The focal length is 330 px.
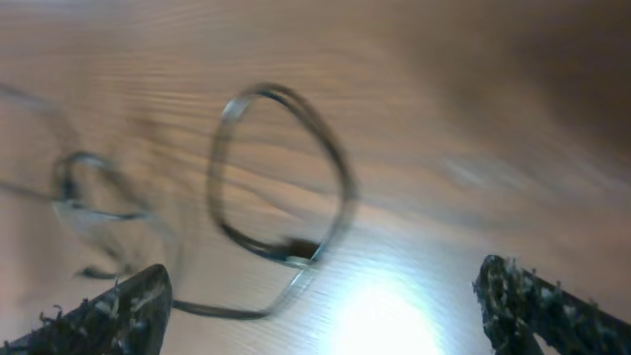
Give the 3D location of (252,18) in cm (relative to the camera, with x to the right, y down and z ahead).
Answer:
(-4.6, -11.7, 23.8)

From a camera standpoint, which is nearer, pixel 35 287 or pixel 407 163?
pixel 407 163

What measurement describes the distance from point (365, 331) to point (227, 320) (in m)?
0.122

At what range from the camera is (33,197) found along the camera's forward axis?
0.426 meters

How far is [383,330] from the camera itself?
20.3 centimetres

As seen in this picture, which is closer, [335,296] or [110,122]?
[335,296]

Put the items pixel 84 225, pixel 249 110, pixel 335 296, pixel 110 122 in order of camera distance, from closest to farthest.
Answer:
pixel 335 296 → pixel 249 110 → pixel 110 122 → pixel 84 225

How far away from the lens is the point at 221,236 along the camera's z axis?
26.5cm

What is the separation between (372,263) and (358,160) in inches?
2.55

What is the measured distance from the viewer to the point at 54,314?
0.416m

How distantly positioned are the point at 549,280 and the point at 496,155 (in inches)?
2.61

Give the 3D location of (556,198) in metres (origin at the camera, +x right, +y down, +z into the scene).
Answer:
(0.117, 0.010, 0.157)

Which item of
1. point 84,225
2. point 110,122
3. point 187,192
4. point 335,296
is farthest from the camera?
point 84,225

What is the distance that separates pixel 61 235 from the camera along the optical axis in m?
0.395

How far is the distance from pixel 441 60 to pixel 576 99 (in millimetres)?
65

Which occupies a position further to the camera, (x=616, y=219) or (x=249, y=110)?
(x=249, y=110)

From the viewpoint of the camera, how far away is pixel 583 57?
0.489ft

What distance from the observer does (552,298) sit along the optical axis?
0.073 metres

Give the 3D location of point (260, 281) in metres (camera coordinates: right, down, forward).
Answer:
(-0.042, 0.079, 0.248)

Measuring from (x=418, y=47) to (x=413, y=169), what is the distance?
69mm

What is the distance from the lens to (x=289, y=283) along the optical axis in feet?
0.772

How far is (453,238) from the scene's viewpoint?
7.10 inches

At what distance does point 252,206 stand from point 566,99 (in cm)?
20.1
